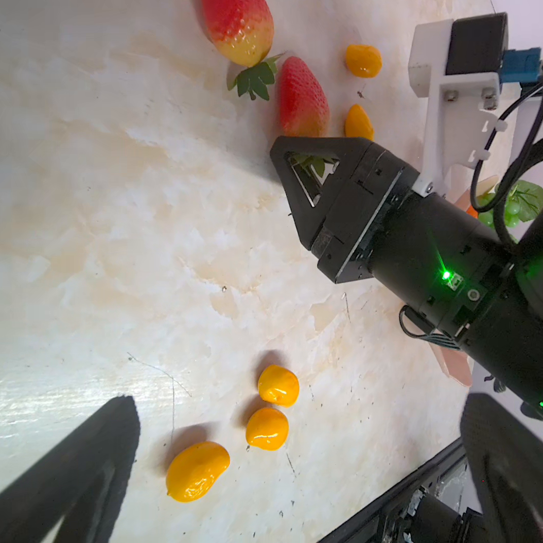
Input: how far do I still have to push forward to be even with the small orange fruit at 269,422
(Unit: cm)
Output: Something like 10.1 centimetres.
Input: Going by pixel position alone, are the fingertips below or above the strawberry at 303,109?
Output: In the image, the fingertips are below the strawberry at 303,109.
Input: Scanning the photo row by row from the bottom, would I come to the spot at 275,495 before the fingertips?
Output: Yes.
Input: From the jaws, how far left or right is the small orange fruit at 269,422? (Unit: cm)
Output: 1.9 centimetres to the left.
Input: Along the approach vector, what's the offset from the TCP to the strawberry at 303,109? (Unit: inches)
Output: Something like 6.9 inches.
